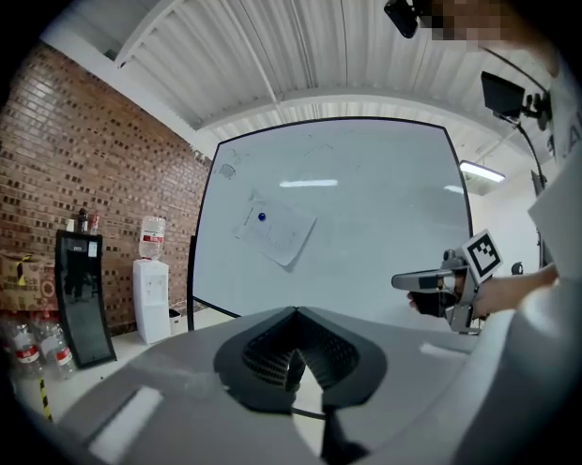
From this vantage point, how far off is point (267, 211)?
536mm
I'm trying to figure out if point (289, 264) or point (223, 226) is closer to the camera. Which?
Point (289, 264)
which one closer to camera, point (266, 307) or point (237, 224)?
Point (266, 307)
What's the distance to point (301, 134) from the camera position?
540mm
How far is point (166, 171) from where the picture was taken?
1321mm
